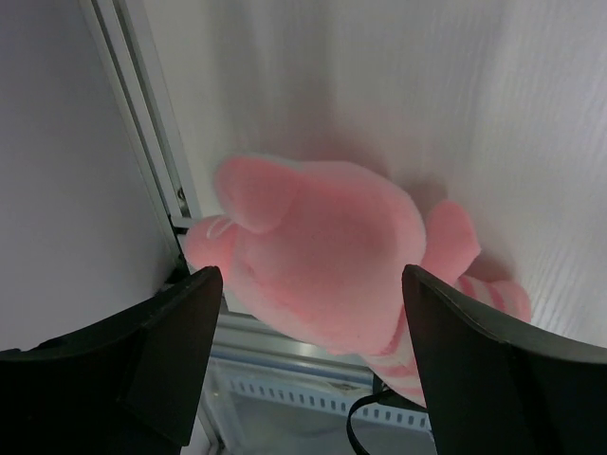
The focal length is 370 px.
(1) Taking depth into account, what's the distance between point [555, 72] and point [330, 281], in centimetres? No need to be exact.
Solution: 13 cm
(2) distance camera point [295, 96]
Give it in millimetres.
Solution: 196 mm
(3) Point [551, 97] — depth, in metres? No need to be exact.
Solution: 0.17 m
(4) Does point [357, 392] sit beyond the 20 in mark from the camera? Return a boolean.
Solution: false
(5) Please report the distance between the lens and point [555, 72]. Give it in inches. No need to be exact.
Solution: 6 in
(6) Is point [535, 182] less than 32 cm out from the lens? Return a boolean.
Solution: true
